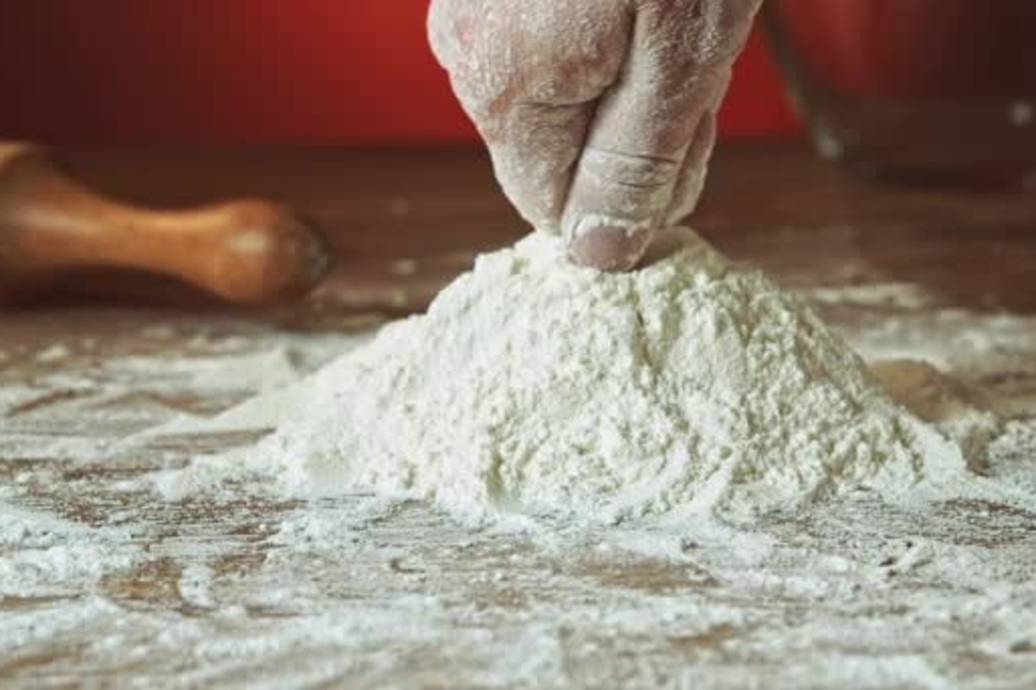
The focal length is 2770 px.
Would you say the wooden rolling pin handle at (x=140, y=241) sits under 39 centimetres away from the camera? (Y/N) N
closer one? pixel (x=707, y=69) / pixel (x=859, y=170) Pixel (x=707, y=69)
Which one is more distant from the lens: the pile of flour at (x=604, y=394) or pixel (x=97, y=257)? Pixel (x=97, y=257)
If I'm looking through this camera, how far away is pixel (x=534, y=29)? 54.9 centimetres
